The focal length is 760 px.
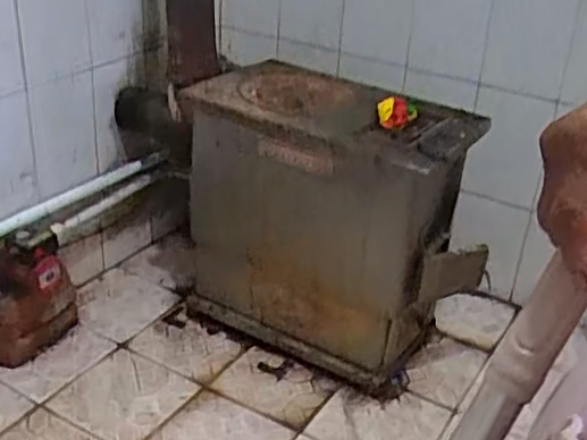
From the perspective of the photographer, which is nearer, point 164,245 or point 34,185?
point 34,185

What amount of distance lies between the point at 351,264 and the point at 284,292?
0.169m

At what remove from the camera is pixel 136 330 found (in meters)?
1.845

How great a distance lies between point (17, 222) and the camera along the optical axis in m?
1.678

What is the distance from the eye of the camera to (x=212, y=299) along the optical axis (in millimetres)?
1846

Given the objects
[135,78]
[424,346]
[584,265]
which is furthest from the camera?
[135,78]

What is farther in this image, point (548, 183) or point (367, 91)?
point (367, 91)

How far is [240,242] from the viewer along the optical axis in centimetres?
176.9

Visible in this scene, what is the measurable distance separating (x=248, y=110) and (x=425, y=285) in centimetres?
51.8

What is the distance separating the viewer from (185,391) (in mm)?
1675

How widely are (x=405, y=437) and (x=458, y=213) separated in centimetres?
58.2

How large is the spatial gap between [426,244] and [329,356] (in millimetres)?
340

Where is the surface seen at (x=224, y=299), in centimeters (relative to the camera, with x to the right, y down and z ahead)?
(-16.8, 19.4, 183.5)

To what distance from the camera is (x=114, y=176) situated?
1866 millimetres

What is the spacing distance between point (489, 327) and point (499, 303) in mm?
98

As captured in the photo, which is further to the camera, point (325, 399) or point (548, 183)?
point (325, 399)

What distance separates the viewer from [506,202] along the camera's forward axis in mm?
1964

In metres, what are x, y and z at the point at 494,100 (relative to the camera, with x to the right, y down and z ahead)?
(0.487, -0.290, 1.835)

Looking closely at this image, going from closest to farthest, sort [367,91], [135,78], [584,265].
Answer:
1. [584,265]
2. [367,91]
3. [135,78]

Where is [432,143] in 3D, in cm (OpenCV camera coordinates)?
(27.6, -15.3, 150.8)

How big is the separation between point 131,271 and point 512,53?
1.127 meters

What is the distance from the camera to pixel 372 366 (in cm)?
172.1

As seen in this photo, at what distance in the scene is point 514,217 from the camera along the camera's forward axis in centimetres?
198.5
